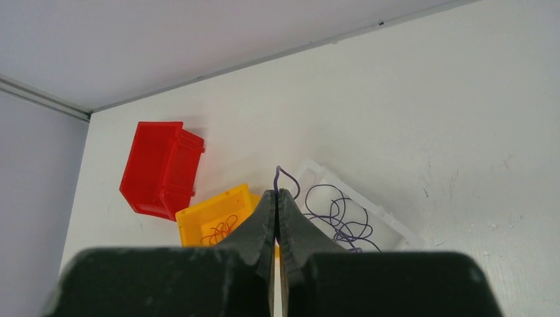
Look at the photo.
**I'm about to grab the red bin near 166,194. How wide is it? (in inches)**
5.2 in

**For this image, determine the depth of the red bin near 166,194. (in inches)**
19.5 in

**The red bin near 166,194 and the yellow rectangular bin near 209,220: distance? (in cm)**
8.8 cm

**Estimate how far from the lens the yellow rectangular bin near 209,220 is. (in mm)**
516 mm

